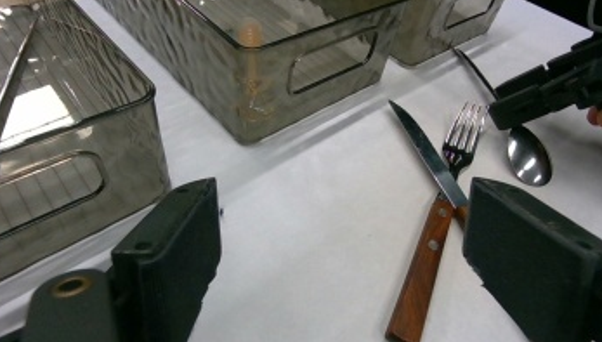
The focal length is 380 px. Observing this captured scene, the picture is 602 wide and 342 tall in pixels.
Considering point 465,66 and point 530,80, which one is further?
point 465,66

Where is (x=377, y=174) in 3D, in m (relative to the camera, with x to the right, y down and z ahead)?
(0.053, 0.002, 0.261)

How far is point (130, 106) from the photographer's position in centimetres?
16.8

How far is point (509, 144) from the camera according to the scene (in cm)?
28.8

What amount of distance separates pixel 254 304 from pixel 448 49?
31.9cm

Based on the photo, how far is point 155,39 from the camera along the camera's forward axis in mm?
295

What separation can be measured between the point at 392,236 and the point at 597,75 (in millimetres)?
163

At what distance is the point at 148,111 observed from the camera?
0.177m

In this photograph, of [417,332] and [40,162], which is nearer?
[40,162]

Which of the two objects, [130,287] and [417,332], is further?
[417,332]

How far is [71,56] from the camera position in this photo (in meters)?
0.291

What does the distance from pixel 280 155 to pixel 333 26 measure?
0.091 meters

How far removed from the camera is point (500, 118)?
11.29 inches

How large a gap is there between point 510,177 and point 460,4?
0.543 feet

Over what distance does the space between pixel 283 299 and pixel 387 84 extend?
8.52 inches

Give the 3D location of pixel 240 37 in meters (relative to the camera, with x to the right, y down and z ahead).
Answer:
(-0.053, -0.117, 0.332)

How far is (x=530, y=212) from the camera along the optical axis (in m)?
0.077

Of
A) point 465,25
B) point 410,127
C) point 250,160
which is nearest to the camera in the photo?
point 250,160

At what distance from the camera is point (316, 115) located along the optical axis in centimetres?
29.3

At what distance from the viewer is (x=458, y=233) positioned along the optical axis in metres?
0.234

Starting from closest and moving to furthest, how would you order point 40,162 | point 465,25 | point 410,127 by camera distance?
point 40,162 → point 410,127 → point 465,25

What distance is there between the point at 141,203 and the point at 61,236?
4.1 cm

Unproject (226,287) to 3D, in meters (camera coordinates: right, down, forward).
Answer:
(-0.039, 0.061, 0.196)
